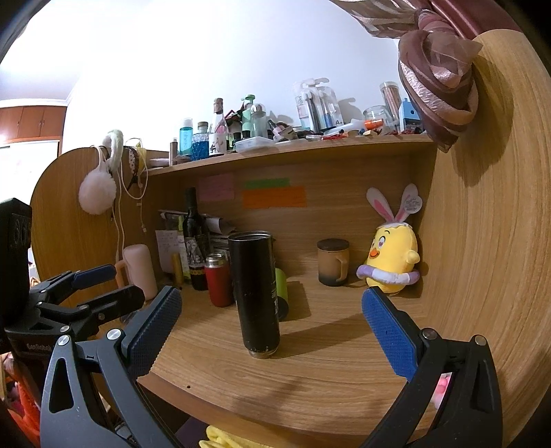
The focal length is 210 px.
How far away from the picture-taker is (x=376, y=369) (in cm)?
24.4

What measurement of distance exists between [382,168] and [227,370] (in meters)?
0.602

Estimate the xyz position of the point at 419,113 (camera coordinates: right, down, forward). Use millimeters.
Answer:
(178, -138, 180)

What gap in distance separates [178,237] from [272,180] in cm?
34.2

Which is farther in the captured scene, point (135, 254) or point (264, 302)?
point (135, 254)

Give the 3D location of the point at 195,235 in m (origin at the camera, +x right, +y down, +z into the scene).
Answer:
(-0.208, 0.019, 0.557)

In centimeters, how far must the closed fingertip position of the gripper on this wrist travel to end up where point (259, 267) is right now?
15.3

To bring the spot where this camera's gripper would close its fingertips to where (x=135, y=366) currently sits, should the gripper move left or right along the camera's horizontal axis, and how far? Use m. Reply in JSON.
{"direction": "left", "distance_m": 0.055}

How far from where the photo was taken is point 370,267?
44.8 centimetres

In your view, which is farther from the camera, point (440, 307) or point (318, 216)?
point (318, 216)

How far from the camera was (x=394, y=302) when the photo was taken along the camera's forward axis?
42.1 centimetres

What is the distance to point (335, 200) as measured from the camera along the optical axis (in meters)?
0.594

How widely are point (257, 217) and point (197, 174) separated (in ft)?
0.815

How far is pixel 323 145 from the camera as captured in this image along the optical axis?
370mm

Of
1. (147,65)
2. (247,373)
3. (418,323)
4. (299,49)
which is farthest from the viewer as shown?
(147,65)

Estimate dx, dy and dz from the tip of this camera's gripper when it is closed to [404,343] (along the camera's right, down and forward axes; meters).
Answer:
(0.051, 0.009, -0.068)

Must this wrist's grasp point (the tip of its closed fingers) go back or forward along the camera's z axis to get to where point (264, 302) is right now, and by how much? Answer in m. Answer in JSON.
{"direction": "forward", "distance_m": 0.160}

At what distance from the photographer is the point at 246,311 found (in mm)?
291

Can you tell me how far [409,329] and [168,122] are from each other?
38.71 inches

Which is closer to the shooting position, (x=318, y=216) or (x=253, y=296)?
(x=253, y=296)

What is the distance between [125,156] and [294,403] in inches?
27.76

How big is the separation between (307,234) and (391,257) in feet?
0.912

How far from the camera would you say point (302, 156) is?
48.3 centimetres

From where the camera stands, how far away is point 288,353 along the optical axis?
319mm

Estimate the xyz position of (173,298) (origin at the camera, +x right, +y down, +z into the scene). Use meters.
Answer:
(-0.051, 0.036, 0.098)

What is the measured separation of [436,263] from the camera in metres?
0.333

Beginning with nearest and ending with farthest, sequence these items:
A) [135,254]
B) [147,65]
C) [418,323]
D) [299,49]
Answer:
[418,323] → [135,254] → [299,49] → [147,65]
